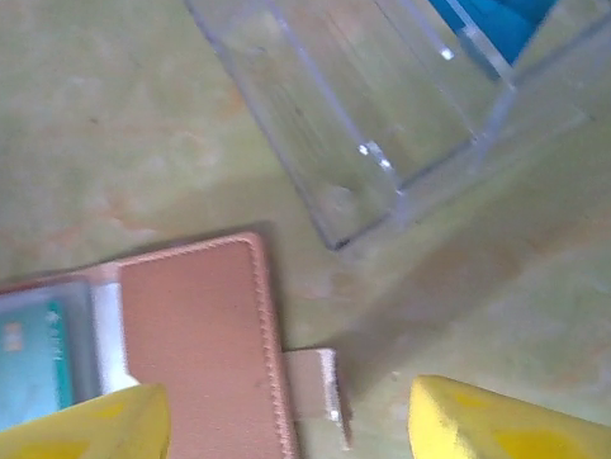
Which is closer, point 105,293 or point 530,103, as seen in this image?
point 530,103

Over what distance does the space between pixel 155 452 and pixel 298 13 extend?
0.15 metres

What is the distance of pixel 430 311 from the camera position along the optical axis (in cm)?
15.3

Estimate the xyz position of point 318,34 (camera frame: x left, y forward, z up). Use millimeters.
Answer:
(-5, 171, 68)

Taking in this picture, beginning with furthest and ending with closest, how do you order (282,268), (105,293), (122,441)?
(105,293), (282,268), (122,441)

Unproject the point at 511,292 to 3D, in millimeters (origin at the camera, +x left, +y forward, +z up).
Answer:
(-59, 146, -18)

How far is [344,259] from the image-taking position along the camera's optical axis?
0.532 feet

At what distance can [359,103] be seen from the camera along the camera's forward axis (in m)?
0.16

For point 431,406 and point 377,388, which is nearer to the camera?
point 431,406

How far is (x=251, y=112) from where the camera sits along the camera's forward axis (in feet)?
0.58

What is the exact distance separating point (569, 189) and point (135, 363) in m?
0.16

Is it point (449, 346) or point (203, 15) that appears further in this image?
point (203, 15)

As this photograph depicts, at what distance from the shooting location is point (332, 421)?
0.522ft

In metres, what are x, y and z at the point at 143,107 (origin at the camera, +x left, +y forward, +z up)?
(0.065, 0.193, 0.049)

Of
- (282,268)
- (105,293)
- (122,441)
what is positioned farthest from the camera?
(105,293)

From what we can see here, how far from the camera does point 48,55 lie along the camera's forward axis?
0.697ft

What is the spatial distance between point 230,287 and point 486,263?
0.09 meters

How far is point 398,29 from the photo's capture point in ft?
0.53

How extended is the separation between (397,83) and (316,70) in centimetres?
2.9

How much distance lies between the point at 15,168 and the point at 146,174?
0.237 ft

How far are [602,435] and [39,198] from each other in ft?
0.69

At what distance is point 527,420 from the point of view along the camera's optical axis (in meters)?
0.07

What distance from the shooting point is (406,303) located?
15.5 cm
